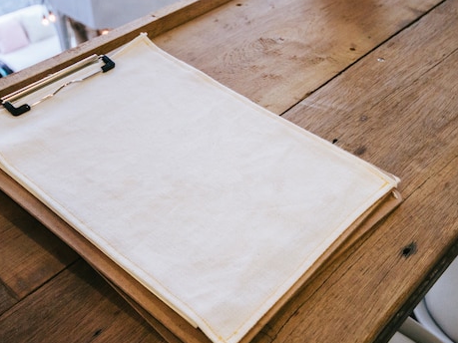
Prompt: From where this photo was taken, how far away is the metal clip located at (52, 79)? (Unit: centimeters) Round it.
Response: Approximately 70 cm.

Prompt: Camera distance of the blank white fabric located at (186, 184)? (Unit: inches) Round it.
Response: Approximately 24 in.

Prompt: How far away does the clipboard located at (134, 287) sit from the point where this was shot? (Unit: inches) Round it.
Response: Approximately 21 in.

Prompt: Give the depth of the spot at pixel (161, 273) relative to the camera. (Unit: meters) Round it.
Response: Approximately 0.54 m.

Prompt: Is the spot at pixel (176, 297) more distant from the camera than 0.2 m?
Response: Yes.

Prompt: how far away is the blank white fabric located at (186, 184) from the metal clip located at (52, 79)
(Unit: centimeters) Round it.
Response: Approximately 19 cm.

